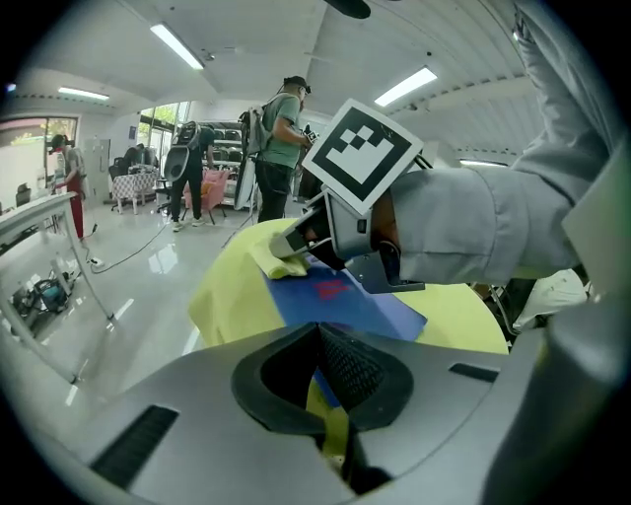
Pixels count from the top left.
<question>Give the depth of the blue book at (345, 302) relative to the camera. Report lengths in m. Just the number.</question>
<answer>0.168</answer>
<question>Between the spot at pixel (384, 272) and the cloth at (274, 261), how much farther out is the latter? Report lengths in m. Just the number.</question>
<answer>0.043</answer>
<question>From where this photo was taken, how far away is the spot at pixel (249, 221)? Report lengths in m. Just the number.</question>
<answer>2.618</answer>
<question>How far back from the lens is the spot at pixel (178, 275)? Report lengths in m. Just the number.</question>
<answer>1.061</answer>
<question>Please verify whether the lens is less than 0.11 m from the spot at pixel (364, 301).</question>
<answer>Nope</answer>
<question>Which one is closer up, the spot at pixel (289, 135) or the spot at pixel (431, 131)?</question>
<answer>spot at pixel (289, 135)</answer>
<question>i need the depth for the spot at pixel (230, 161)
Report lengths in m. Just the number.</question>
<answer>2.664</answer>
